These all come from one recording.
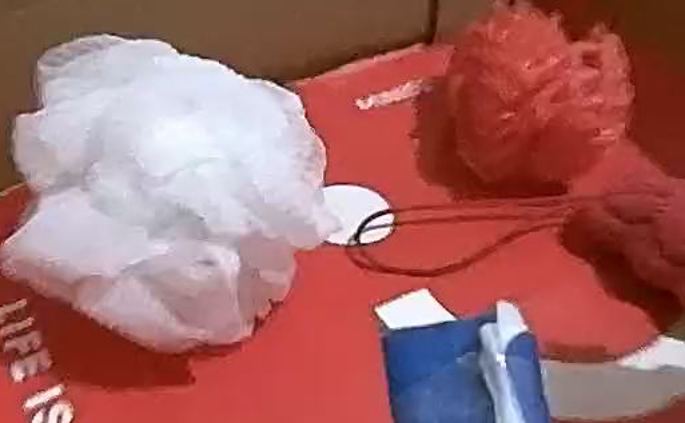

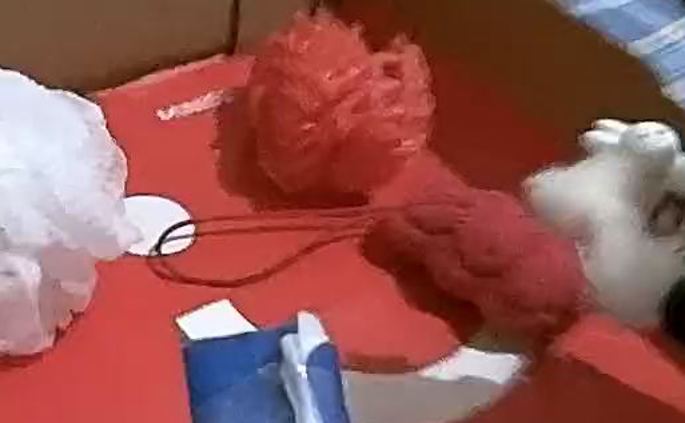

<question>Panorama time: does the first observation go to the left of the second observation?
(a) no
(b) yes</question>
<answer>b</answer>
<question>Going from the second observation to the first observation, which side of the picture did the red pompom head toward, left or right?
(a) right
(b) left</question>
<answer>a</answer>
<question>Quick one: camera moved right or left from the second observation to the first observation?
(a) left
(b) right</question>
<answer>a</answer>
